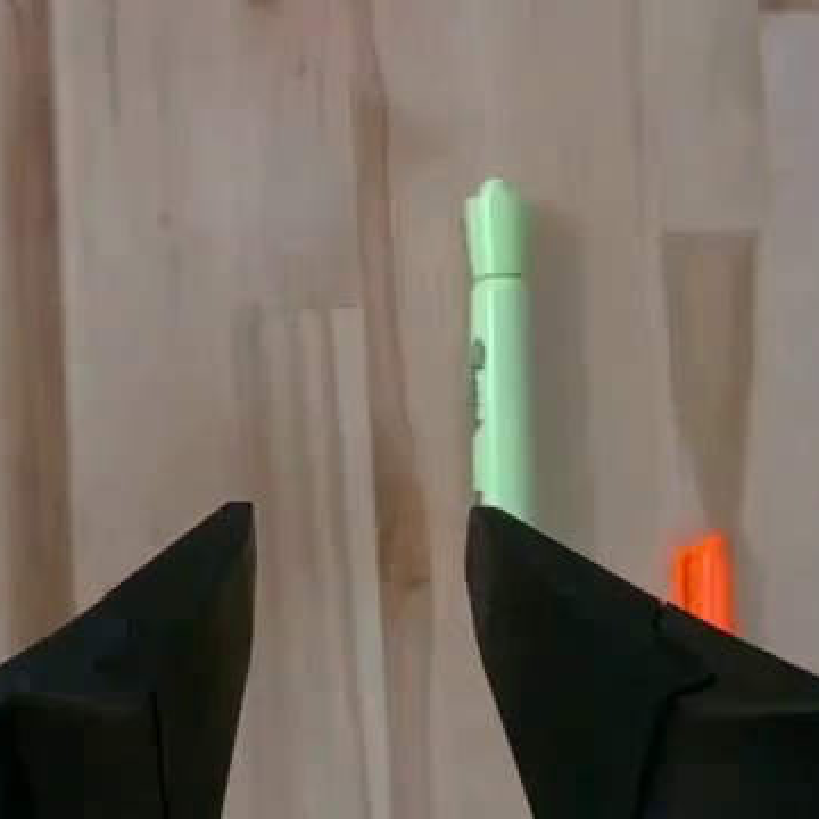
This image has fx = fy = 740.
(1) To keep the orange marker located at (704,567) from colliding with the light green marker located at (497,214), which sideways direction in the image should it not be moved, right or left?
Solution: left
(2) Scanning this image right to left, as in Arabic, would you reach the orange marker located at (704,567) before or after the centre?
Solution: before
(3) Trimming the picture strip by strip from its top, does the orange marker located at (704,567) survive longer than the light green marker located at (497,214)?
Solution: yes
